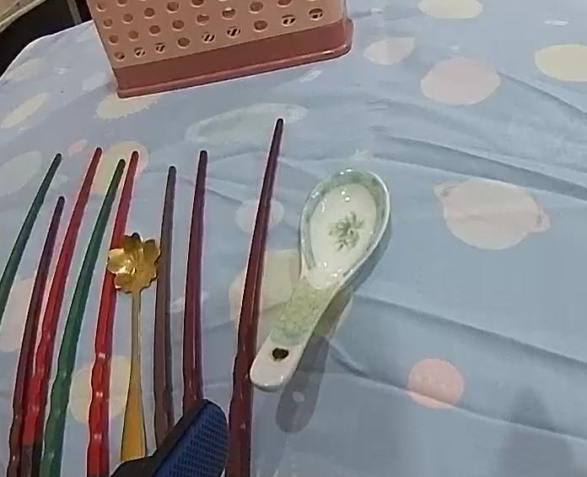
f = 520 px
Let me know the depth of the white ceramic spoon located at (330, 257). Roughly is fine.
222 millimetres.
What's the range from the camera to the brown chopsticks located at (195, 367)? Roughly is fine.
202 millimetres.
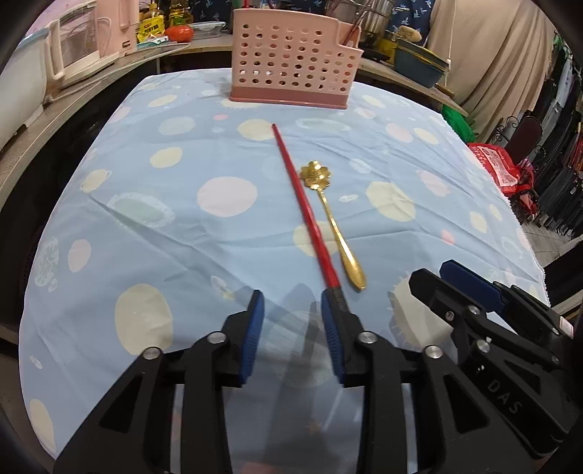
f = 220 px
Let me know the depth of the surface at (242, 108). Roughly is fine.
265 millimetres.
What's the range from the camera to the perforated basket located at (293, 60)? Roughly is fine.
236 millimetres.
